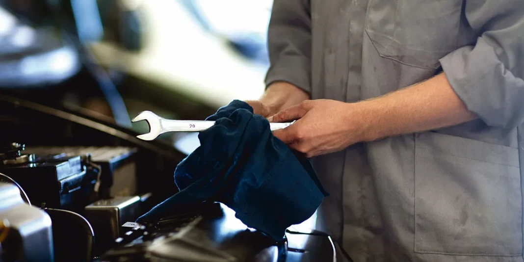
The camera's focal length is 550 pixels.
Prompt: Estimate the actual length of the open-end wrench @ (179, 125). Tell me briefly.
Response: I'd put the open-end wrench @ (179, 125) at 22.6 centimetres.

Prompt: i need the depth for the blue rag @ (246, 174)
Tell me briefly.
Response: About 78.3 centimetres.

